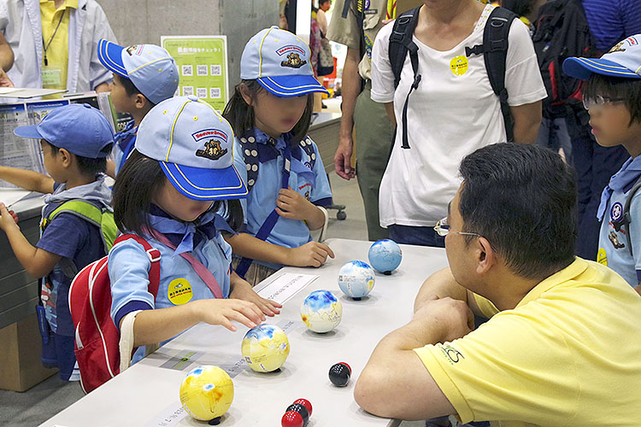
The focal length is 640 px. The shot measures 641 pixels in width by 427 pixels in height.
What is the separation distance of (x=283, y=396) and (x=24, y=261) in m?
1.58

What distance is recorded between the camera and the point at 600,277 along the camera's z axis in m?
1.23

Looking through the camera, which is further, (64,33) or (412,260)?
(64,33)

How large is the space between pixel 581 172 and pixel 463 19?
187 cm

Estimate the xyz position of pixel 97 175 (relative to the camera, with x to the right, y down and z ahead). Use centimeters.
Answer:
(-91, -16, 263)

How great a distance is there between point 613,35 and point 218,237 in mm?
2558

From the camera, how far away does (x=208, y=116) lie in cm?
163

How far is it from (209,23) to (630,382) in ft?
11.0

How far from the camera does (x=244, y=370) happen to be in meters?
1.37

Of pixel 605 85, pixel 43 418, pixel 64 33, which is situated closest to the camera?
pixel 605 85

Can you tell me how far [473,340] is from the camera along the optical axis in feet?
3.76

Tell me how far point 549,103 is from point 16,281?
9.96ft

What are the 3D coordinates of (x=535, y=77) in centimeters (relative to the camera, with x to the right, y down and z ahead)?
(74, -47, 222)

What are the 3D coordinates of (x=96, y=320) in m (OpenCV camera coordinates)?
(-0.57, 0.27, 1.63)

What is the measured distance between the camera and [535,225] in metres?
1.21

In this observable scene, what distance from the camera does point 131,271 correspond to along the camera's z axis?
1529 mm

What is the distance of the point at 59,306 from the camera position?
2.57m

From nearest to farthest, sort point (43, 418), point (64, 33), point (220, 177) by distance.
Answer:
point (220, 177) < point (43, 418) < point (64, 33)

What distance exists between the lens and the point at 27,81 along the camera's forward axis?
3736mm

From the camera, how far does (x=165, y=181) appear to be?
1.66 metres

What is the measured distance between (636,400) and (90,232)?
202cm

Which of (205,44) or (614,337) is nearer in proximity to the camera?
(614,337)
